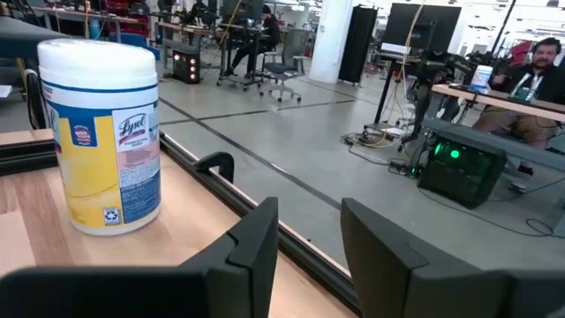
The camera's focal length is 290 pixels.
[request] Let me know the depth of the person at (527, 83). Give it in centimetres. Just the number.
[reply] 229.8
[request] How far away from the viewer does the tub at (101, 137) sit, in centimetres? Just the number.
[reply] 28.9
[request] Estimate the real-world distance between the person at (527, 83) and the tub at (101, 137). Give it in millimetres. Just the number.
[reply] 3012
